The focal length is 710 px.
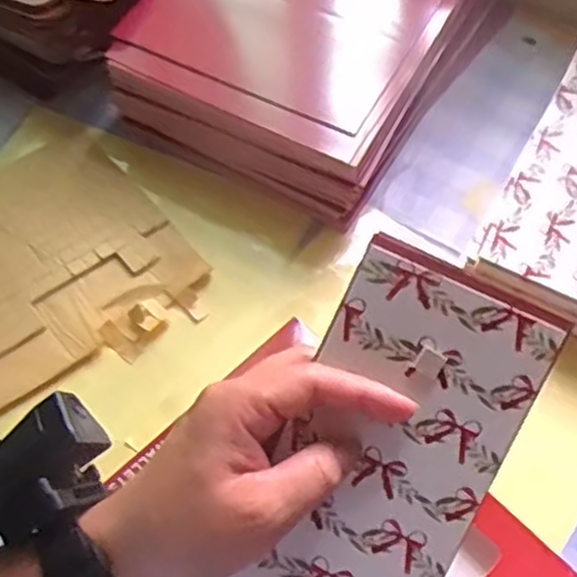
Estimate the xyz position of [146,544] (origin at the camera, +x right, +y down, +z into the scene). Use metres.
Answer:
(-0.054, 0.097, 0.259)

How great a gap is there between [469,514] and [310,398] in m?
0.086

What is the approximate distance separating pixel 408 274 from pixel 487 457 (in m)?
0.083

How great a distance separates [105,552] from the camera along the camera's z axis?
0.264 metres

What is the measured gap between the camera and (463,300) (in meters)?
0.301

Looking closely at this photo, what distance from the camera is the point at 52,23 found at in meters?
0.457

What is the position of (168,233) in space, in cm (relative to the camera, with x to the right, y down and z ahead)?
(-7.6, -3.4, 44.9)

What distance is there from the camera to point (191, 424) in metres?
0.277

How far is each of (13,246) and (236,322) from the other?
5.80 inches

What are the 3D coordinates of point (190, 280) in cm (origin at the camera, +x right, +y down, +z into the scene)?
(-6.0, -0.4, 43.2)

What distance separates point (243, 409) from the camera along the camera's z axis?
10.79 inches

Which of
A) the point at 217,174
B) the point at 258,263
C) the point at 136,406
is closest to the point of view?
the point at 136,406

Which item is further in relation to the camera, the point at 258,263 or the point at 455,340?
the point at 258,263

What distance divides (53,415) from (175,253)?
0.573ft

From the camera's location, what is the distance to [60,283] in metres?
0.423

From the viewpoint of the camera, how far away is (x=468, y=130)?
1.715 ft

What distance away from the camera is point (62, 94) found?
1.658 ft

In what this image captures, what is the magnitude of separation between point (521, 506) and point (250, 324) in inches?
7.04

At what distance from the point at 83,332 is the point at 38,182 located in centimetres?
11.9

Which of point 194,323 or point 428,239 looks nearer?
point 194,323

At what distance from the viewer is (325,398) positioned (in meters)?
0.284

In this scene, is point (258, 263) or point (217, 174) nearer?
point (258, 263)

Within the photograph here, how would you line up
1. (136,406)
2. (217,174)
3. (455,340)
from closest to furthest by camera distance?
(455,340) < (136,406) < (217,174)
